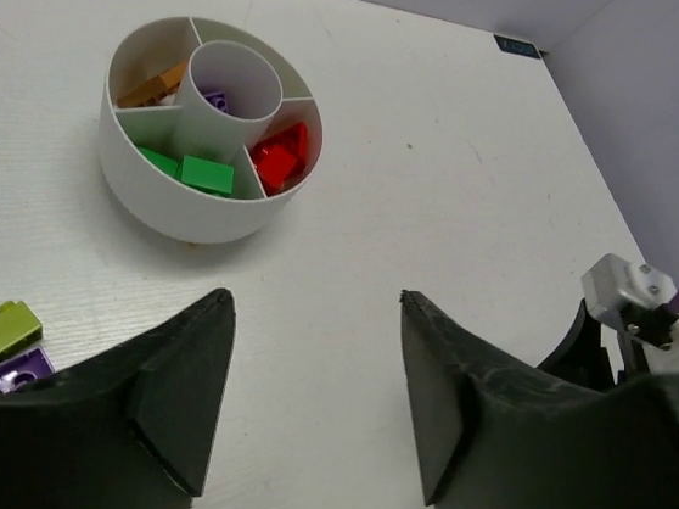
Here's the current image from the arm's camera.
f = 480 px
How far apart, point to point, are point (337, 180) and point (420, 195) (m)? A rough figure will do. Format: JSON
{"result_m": 0.10}
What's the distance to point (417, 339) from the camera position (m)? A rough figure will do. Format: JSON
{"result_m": 0.12}
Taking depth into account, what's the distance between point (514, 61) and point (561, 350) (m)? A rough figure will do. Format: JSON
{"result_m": 0.55}
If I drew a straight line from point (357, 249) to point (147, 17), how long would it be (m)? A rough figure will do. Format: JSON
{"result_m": 0.29}
